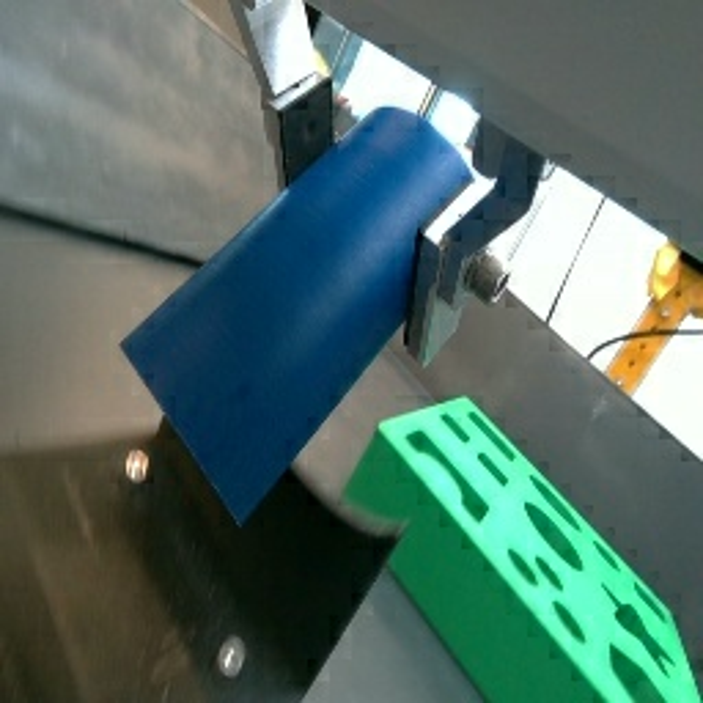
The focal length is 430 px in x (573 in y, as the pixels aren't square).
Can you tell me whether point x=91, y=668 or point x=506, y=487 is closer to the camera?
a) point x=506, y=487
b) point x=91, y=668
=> b)
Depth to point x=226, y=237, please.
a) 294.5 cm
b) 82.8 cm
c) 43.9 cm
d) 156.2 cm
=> c)
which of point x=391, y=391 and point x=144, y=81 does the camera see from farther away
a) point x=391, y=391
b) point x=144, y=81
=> a)
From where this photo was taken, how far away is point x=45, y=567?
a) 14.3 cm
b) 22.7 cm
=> a)
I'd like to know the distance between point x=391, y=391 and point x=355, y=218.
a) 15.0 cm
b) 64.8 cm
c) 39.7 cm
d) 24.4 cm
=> c)
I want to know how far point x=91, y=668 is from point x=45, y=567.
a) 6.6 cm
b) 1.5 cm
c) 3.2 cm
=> c)
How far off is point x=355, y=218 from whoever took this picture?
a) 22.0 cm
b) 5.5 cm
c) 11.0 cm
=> c)
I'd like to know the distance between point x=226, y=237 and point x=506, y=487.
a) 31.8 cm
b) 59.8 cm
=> a)
